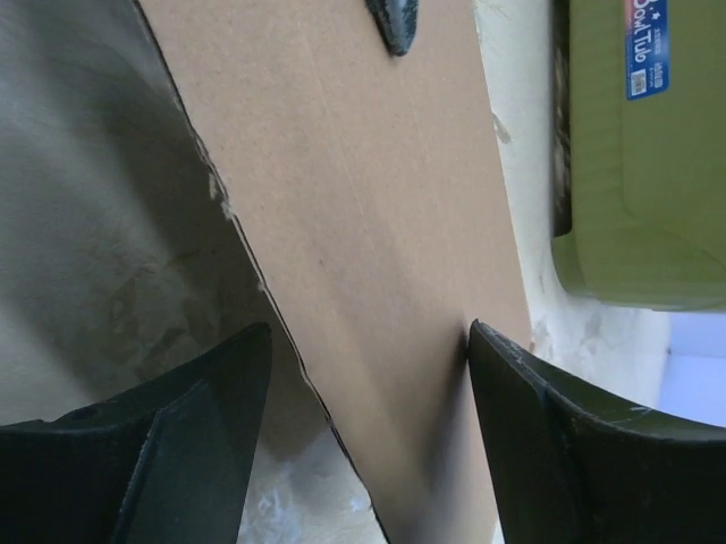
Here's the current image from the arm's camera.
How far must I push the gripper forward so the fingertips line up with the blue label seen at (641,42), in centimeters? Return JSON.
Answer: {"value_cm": 27.4}
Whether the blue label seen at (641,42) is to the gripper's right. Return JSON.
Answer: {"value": true}
